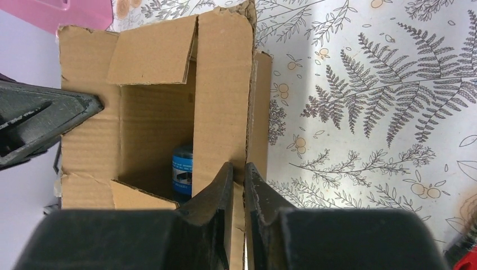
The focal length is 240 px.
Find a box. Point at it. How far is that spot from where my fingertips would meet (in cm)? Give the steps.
Where the fingertips would meet: pixel (239, 167), depth: about 14.9 cm
Box: pixel (176, 73), depth: about 16.2 cm
Ahead = object depth - fingertip depth = 16.2 - 14.9 = 1.3 cm
Right of the fingertips: about -4.2 cm
Down from the fingertips: about -6.1 cm
Distance = sqrt(ahead^2 + right^2 + down^2) = sqrt(1.3^2 + (-4.2)^2 + (-6.1)^2) = 7.5 cm
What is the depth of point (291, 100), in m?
0.254
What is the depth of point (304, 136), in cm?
24.7
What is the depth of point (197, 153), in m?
0.162
